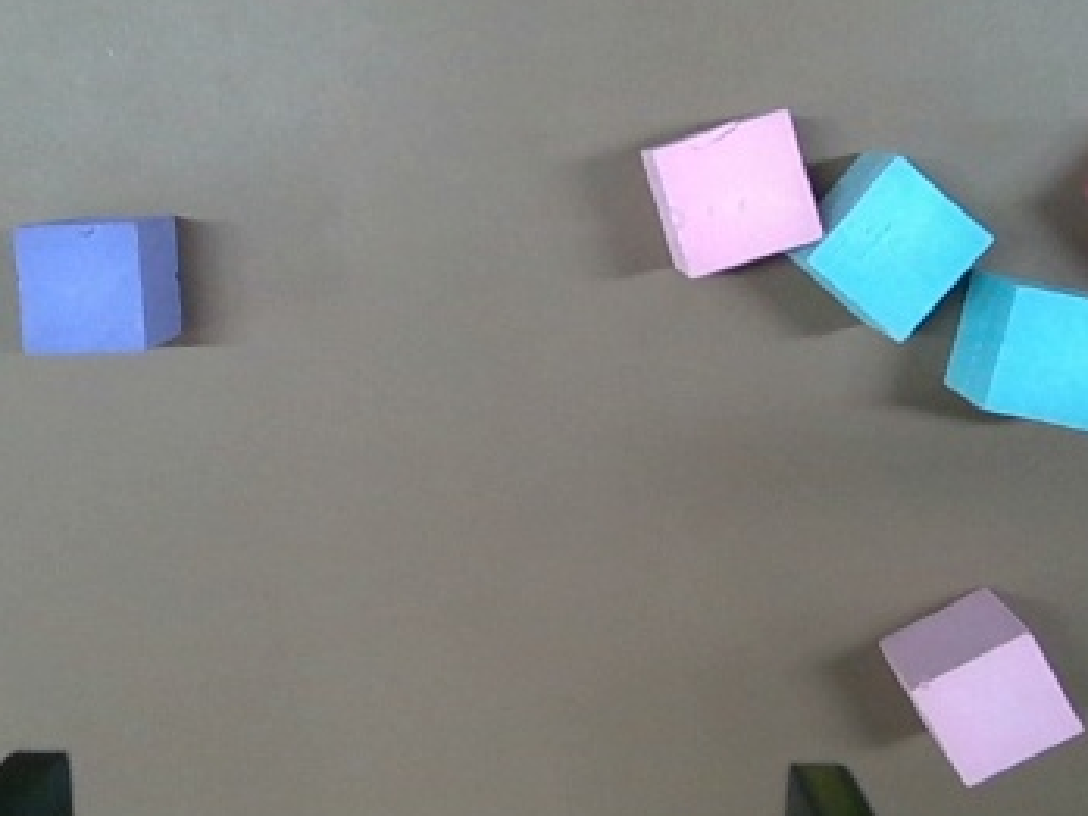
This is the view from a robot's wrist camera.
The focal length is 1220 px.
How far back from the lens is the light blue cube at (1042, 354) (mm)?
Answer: It's about 546 millimeters away.
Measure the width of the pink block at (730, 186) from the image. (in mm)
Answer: I'd estimate 66 millimeters.
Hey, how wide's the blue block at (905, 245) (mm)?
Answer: Around 67 millimeters, I'd say.
